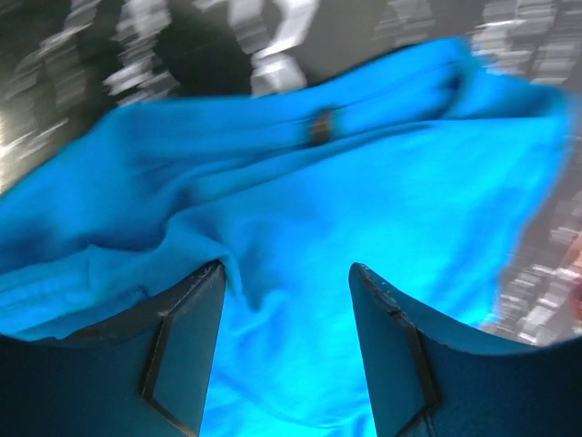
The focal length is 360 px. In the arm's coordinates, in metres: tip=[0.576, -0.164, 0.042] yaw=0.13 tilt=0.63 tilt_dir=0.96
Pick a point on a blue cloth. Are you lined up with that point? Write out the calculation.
Blue cloth: pixel (446, 154)
Going straight down, the gripper lands at: (280, 259)
Gap right in the picture: about 0.090 m
Gap up in the picture: about 0.038 m
Picture right, in the arm's axes = (cos(yaw), sin(yaw)) = (cos(0.13), sin(0.13)) = (0.992, 0.130)
Picture up, in the arm's axes = (-sin(yaw), cos(yaw)) = (-0.130, 0.992)
Move = gap right * picture right + gap up * picture up = 0.090 * (0.992, 0.130) + 0.038 * (-0.130, 0.992) = (0.084, 0.049) m
New position = tip + move = (0.576, -0.164) + (0.084, 0.049) = (0.660, -0.115) m
Length of the move = sqrt(0.084^2 + 0.049^2) = 0.097 m
Lined up (within 0.02 m)? 0.097 >= 0.02, so no
